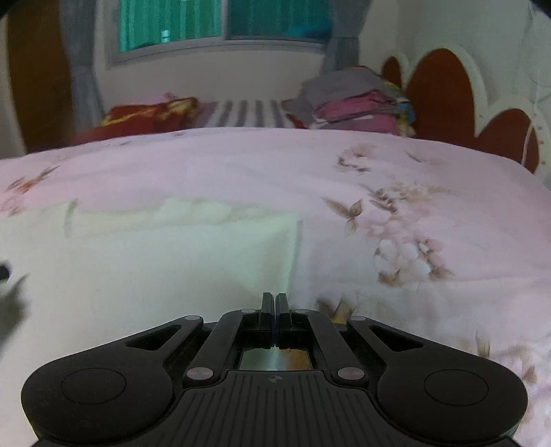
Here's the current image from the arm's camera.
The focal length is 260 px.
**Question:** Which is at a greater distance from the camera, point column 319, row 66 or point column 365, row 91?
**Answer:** point column 319, row 66

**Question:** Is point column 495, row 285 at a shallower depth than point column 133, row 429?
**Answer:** no

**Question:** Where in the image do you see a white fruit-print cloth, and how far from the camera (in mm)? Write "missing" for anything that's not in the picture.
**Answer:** missing

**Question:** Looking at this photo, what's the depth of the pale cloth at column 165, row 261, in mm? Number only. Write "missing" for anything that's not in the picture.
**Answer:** 190

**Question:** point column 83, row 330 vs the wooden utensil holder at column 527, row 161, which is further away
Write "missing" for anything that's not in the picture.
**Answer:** missing

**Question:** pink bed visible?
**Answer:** yes

